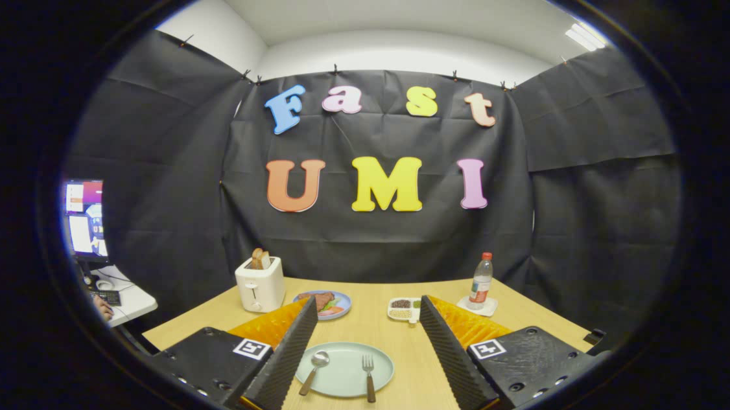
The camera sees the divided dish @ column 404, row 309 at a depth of 23 inches.
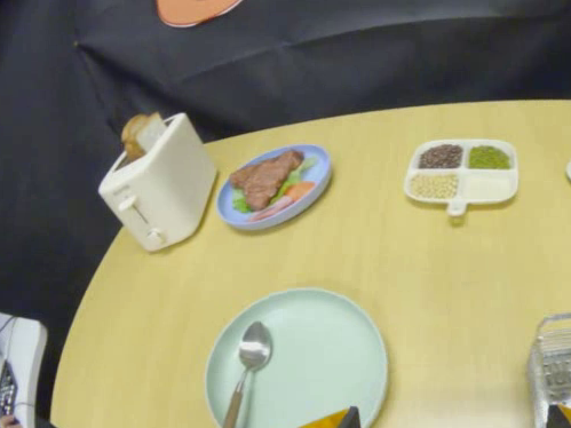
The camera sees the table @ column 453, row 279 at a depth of 14 inches.
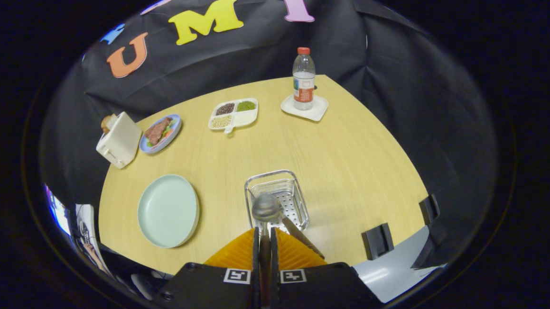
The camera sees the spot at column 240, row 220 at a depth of 10 inches.
